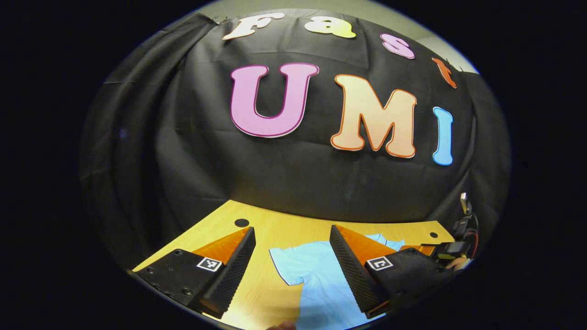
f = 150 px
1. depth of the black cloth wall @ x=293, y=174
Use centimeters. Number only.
48.4
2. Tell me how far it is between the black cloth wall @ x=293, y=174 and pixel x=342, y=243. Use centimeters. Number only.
38.5
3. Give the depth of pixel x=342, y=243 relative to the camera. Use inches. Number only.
4.1
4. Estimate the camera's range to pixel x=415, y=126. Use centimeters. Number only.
37.6
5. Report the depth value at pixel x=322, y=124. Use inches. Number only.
16.8
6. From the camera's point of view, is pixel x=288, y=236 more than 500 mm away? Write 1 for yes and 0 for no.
0
